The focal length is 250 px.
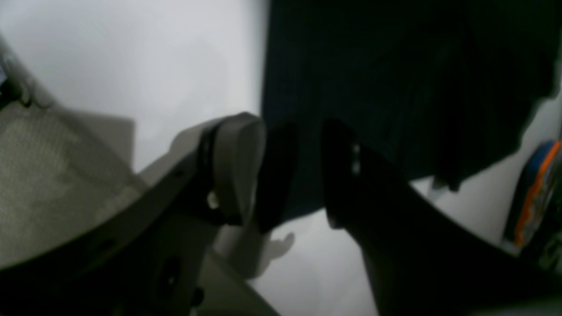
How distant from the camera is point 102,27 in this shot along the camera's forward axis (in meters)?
0.09

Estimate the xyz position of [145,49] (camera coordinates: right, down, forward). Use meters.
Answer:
(-0.052, -0.042, 0.095)

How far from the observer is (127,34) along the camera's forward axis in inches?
3.60

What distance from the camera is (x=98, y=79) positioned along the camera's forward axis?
9.1 cm

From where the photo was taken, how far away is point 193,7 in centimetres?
9.9

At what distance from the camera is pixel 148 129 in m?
0.10

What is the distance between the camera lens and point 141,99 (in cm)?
10.0

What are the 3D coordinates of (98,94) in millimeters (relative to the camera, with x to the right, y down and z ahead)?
(-68, -23, 92)

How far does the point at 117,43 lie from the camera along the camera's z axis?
91 mm

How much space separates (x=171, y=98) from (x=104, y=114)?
0.03 meters

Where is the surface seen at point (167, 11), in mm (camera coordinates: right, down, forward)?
(-43, -56, 95)

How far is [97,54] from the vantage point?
89 millimetres

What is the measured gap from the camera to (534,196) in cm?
38.9
